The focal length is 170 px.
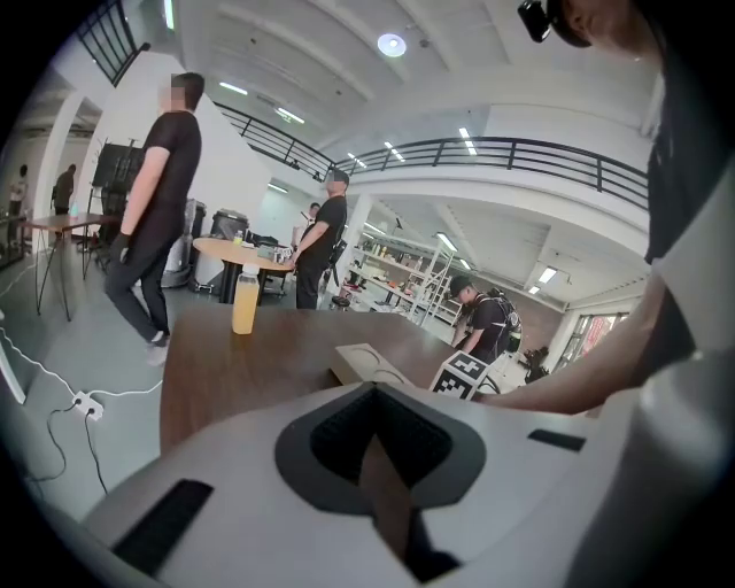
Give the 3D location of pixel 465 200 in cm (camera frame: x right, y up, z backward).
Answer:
(131.2, 130.8, -203.5)

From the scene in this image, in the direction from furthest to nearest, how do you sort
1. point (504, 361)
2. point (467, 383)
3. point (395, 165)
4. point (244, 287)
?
point (504, 361) > point (395, 165) > point (244, 287) > point (467, 383)

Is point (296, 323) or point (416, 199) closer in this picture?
point (296, 323)

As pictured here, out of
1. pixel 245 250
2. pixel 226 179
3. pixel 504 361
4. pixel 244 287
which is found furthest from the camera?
pixel 504 361

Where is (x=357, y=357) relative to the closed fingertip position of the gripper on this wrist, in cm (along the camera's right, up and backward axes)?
(-3.9, -10.3, -31.1)

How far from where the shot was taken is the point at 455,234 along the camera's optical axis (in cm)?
373.0

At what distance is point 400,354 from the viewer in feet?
2.188

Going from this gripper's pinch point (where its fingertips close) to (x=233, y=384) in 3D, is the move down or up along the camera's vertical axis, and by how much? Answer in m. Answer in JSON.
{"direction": "down", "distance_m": 0.119}

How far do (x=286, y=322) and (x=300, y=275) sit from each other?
1.185 m

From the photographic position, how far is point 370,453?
0.250 metres

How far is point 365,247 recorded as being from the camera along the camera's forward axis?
3.416 meters

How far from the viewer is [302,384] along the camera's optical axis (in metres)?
0.350

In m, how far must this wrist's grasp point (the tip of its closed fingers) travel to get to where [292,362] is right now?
0.374

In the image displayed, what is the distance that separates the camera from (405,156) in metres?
3.140

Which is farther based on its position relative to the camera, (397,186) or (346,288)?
(346,288)

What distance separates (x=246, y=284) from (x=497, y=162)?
330.0 centimetres

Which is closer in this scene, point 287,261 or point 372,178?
point 287,261

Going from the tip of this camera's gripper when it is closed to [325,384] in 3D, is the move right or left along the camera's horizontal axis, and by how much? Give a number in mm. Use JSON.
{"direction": "left", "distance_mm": 113}

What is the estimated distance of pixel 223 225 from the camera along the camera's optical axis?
1636 mm

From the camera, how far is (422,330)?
1.088m

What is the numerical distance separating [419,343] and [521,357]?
5.860 meters

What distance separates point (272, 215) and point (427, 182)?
189.07 inches

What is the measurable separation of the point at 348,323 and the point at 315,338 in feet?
0.757

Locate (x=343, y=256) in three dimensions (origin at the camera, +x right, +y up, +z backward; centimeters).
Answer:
(-53.0, 79.4, -346.9)

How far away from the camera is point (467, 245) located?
4125 millimetres

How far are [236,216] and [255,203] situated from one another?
0.771 meters

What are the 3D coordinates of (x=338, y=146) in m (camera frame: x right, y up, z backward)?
(-1.256, 5.920, -5.583)
